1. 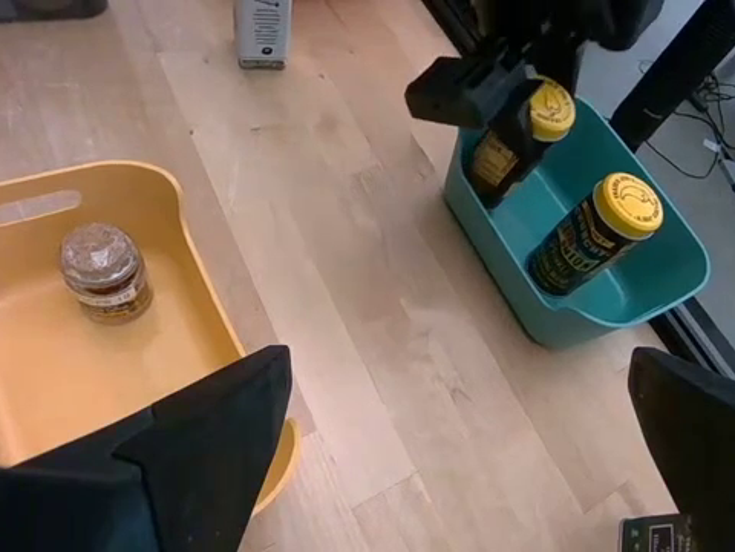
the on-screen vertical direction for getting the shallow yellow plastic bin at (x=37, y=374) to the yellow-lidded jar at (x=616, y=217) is up
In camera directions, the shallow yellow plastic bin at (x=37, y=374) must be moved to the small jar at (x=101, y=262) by 4.9 cm right, 6.3 cm up and 1.8 cm back.
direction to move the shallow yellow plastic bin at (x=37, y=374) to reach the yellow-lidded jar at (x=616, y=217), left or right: right
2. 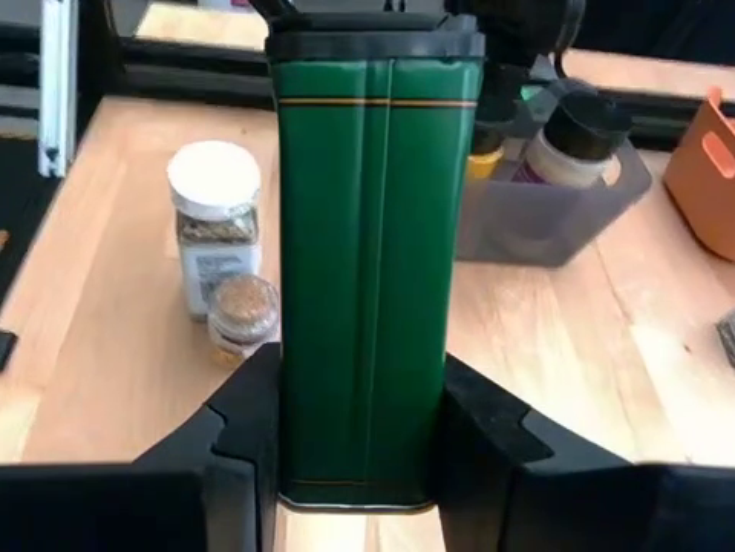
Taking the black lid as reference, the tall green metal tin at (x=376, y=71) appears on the left side in the photo.
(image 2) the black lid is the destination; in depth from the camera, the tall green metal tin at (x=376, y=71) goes farther
